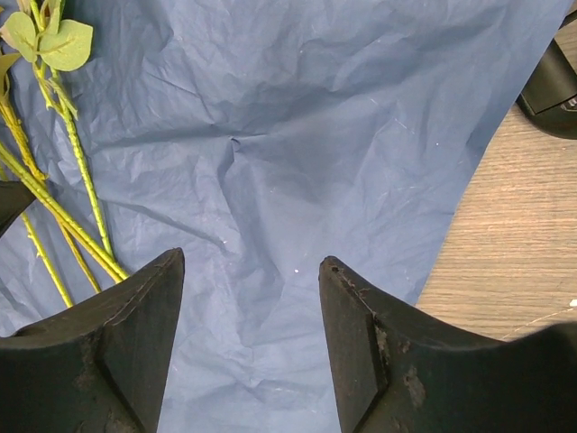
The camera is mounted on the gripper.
Between point [68, 345] and point [416, 235], the more distant from the lens is point [416, 235].
Looking through the camera, point [141, 409] is about 95 mm away.
From where the picture was taken, point [297, 109] is about 230 mm away.
